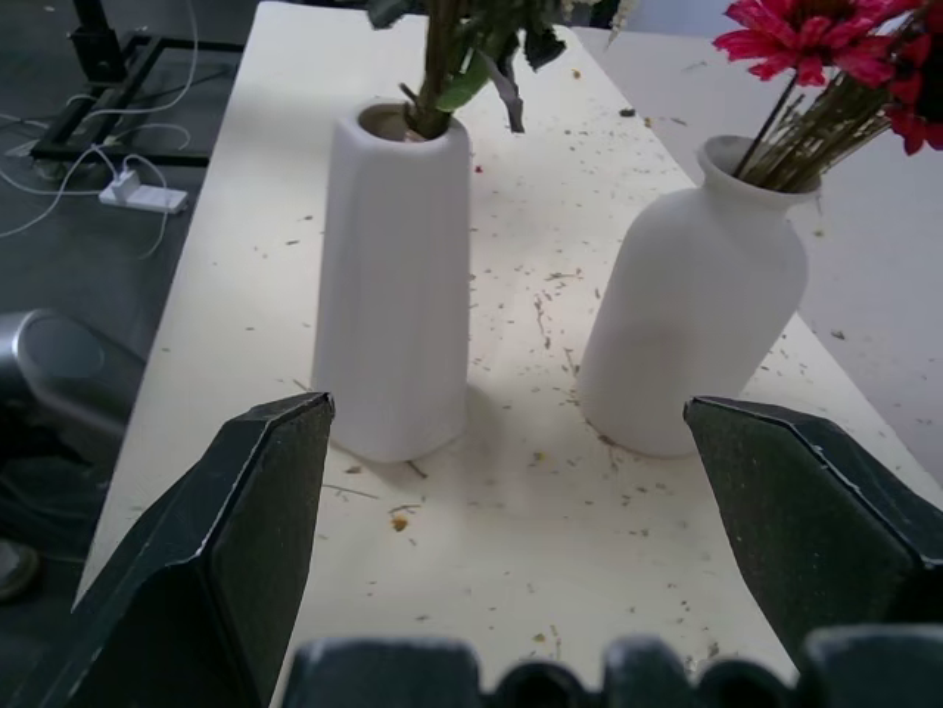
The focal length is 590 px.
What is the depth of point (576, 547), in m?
0.249
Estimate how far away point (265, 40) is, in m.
0.606
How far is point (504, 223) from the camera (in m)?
0.418
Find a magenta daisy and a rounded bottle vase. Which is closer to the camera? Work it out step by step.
Magenta daisy: pixel (803, 30), depth ≈ 17.1 cm
Rounded bottle vase: pixel (700, 316), depth ≈ 22.6 cm
Comparison: 17.1 < 22.6
Answer: magenta daisy
